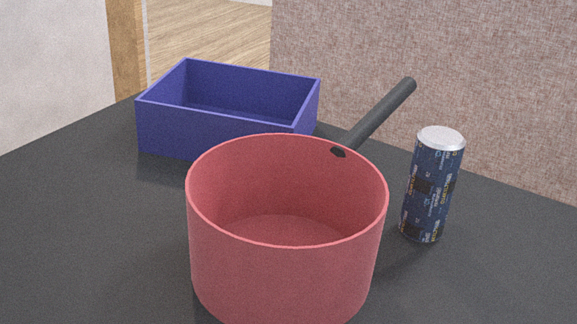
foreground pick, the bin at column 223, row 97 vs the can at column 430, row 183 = The can.
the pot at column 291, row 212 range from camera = 70 cm.
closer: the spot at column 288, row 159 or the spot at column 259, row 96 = The spot at column 288, row 159.
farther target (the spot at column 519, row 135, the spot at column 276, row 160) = The spot at column 519, row 135.
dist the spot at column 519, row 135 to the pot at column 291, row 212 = 61 cm.
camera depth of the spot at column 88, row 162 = 78 cm.
